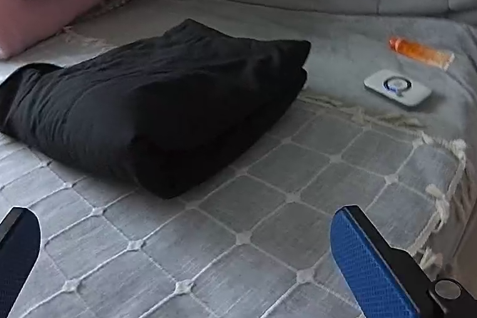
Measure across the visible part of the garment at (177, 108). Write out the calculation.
Physical size ≈ 35.6 cm
Edge pixels: (36, 148), (305, 73)
Size in pixels = √((305 − 36)² + (148 − 73)²) = 279 px
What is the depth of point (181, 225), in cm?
36.1
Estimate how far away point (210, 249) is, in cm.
32.9
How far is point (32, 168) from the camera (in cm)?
48.4
